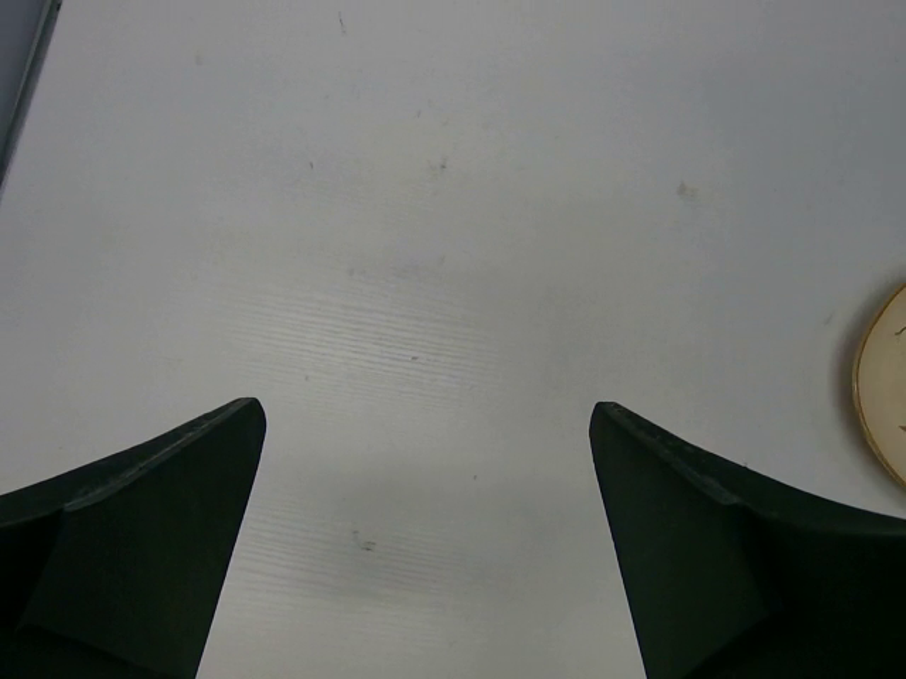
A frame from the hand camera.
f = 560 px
> whats the distance to the round cream plate at pixel 879,371 from the gripper fingers
Use centimeters.
43.9 cm.
